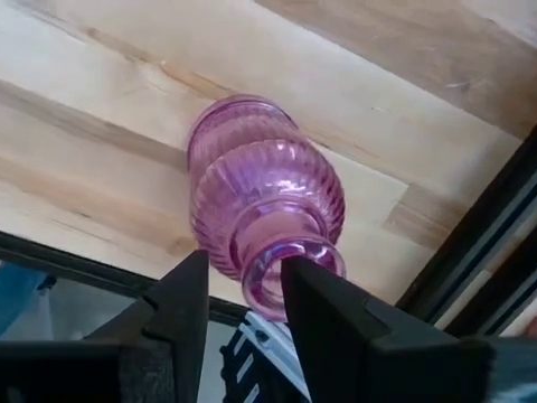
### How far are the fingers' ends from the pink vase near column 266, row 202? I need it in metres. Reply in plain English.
Distance from the claw tips to the pink vase near column 266, row 202 is estimated at 0.025 m.

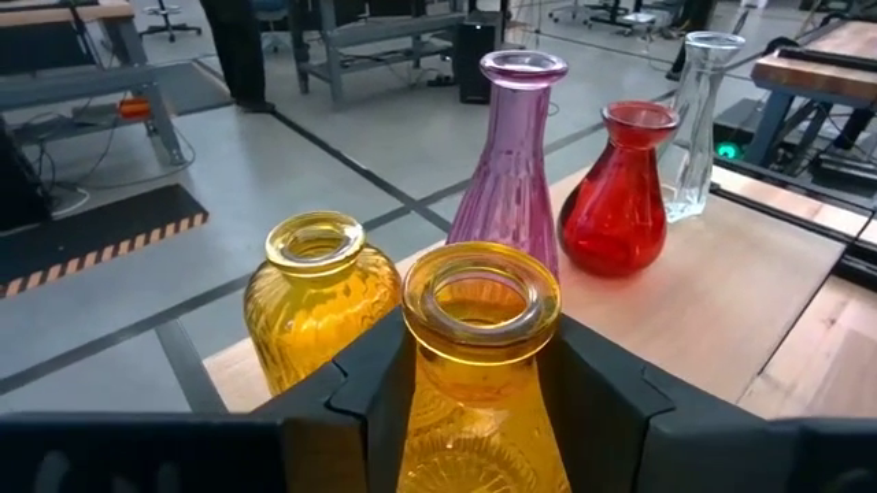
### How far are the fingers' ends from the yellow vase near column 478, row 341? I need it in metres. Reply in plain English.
Distance from the claw tips to the yellow vase near column 478, row 341 is estimated at 0.026 m.

